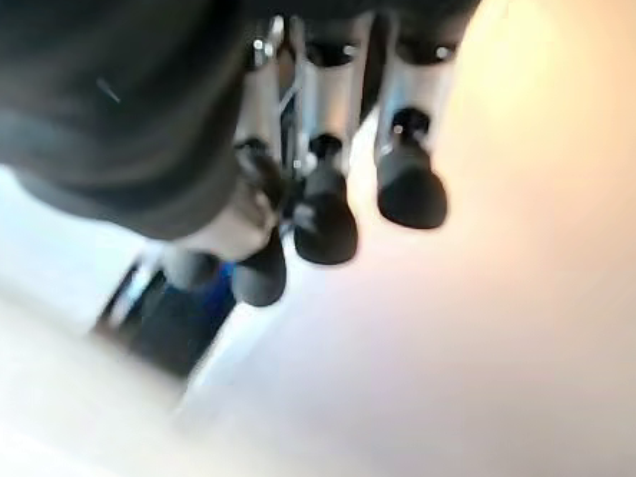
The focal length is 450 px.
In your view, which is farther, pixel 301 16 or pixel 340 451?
pixel 340 451

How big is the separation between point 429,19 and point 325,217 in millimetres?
48

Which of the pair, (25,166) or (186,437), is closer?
(25,166)

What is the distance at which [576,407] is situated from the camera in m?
0.196

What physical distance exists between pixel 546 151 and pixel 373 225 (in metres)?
0.072

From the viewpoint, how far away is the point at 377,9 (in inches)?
2.97

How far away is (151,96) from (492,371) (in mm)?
184

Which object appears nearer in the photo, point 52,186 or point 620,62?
point 52,186

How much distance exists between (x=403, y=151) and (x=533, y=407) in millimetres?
139

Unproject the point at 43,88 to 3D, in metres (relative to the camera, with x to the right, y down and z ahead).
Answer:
(-0.028, -0.016, 0.045)

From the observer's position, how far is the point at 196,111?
0.060m

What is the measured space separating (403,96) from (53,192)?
0.080m

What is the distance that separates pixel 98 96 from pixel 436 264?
165 mm

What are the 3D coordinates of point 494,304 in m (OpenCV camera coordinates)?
(0.071, 0.027, 0.195)

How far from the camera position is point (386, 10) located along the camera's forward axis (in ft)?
0.247

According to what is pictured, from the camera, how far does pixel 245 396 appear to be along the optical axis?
190 millimetres

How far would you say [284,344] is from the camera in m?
0.191

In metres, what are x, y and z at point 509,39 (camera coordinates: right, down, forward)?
(0.071, -0.075, 0.189)

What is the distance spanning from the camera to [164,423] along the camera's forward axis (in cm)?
18.5

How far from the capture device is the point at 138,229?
74 mm

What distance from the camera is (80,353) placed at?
190mm

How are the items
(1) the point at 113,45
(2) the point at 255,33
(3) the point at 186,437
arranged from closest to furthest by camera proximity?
(1) the point at 113,45 < (2) the point at 255,33 < (3) the point at 186,437

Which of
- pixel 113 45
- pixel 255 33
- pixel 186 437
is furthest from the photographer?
pixel 186 437
